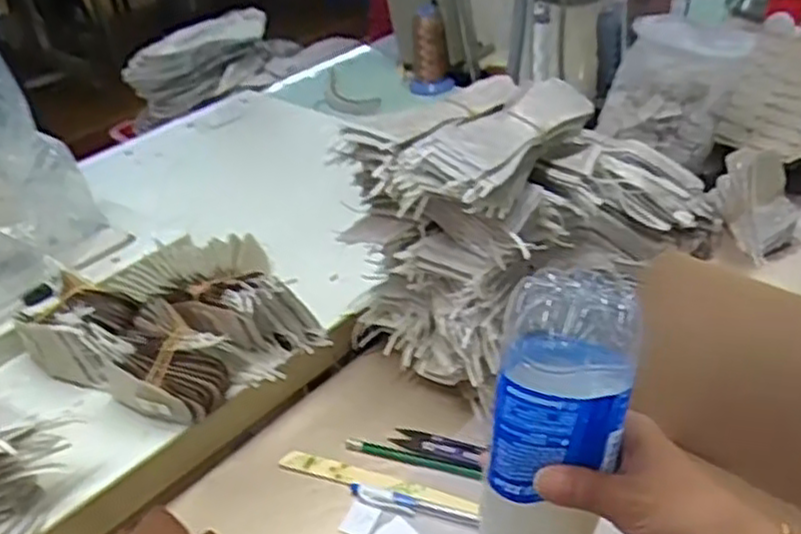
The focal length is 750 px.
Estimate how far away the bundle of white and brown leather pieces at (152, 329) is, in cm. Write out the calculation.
Edges: (16, 331), (326, 331)
Actual size ≈ 27.6 cm
Size in the image = 326 − 16 = 310 px
Depth = focal length × actual size ÷ size in the image = 750 × 27.6 ÷ 310 = 66.8 cm
